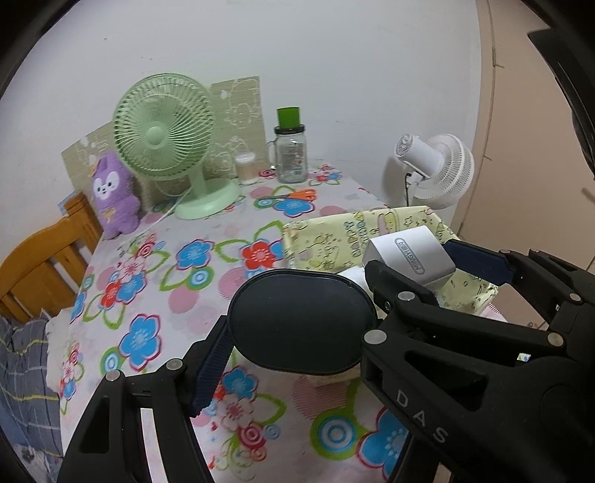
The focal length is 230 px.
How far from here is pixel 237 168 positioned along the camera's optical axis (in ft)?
1.775

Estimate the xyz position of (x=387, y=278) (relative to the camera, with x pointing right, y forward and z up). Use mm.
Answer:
(42, 105, -9)

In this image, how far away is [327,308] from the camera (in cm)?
11.2

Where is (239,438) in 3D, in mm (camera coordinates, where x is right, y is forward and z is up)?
(-61, 173, -181)

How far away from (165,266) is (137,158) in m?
0.212

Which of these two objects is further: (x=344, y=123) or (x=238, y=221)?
(x=344, y=123)

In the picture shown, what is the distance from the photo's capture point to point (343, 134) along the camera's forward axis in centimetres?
64.4

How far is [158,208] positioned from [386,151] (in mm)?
779

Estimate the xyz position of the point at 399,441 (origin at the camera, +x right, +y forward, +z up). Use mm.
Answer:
(99, 157, -181)

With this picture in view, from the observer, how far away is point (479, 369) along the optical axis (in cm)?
4.0

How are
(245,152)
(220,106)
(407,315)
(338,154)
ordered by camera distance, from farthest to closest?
(338,154)
(245,152)
(220,106)
(407,315)

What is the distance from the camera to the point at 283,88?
1.611 feet

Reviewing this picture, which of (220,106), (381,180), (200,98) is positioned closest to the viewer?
(200,98)

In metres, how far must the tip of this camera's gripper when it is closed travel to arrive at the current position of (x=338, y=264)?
0.174

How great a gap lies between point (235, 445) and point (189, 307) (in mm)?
199

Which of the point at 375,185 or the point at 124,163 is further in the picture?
the point at 375,185

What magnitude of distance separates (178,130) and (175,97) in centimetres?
6.3

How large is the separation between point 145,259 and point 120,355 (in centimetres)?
20.8

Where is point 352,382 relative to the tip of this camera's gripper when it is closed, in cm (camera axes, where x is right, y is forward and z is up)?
(5.5, 8.1, -9.5)

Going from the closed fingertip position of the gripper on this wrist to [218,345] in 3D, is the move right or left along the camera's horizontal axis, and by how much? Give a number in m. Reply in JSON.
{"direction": "left", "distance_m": 0.034}

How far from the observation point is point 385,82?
549mm

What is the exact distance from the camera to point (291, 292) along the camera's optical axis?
116 millimetres

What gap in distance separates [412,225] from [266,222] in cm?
26.3

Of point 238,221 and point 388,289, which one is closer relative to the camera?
point 388,289

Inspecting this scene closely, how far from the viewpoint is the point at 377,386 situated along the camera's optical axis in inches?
2.55

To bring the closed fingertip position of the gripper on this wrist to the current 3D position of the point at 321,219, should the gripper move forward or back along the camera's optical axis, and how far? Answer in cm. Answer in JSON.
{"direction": "forward", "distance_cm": 12.3}

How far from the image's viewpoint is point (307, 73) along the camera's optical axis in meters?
0.476
